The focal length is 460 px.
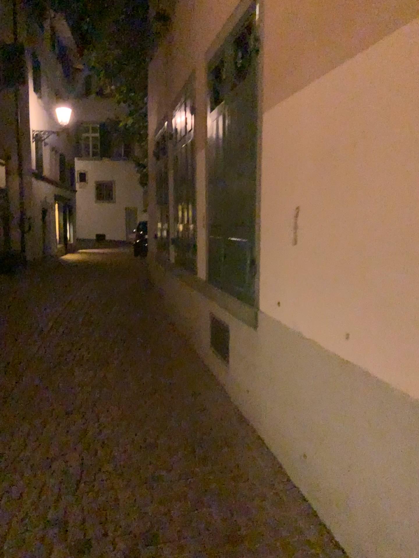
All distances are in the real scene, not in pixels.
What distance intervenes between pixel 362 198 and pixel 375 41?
61 cm

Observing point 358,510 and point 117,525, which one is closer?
point 358,510

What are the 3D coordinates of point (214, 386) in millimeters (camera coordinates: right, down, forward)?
(46, 993, 4078)

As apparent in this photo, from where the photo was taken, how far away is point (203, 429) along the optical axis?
10.7 feet

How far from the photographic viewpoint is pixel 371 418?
1.88 meters

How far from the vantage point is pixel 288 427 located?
109 inches

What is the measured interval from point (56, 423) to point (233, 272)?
70.4 inches

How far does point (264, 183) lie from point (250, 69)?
0.88m

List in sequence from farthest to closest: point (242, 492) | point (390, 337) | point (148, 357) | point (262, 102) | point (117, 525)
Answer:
point (148, 357) > point (262, 102) > point (242, 492) > point (117, 525) > point (390, 337)

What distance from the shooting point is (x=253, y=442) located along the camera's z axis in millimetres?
3086

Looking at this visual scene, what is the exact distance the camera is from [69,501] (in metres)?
2.49

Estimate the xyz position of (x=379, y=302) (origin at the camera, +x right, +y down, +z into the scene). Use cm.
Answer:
(66, 12, 180)

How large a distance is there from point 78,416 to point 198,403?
0.93 metres

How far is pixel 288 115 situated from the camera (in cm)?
263

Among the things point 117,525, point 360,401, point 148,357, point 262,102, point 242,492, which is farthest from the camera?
point 148,357

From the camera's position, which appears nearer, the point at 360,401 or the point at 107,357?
the point at 360,401

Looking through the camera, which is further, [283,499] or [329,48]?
[283,499]

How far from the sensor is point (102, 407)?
12.0 feet

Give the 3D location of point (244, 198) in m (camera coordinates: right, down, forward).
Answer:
(0.27, -0.57, 3.54)

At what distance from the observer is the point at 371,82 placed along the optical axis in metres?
1.83

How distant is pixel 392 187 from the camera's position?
5.59ft

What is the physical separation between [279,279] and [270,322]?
33 cm

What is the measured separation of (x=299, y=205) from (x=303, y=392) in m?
1.02
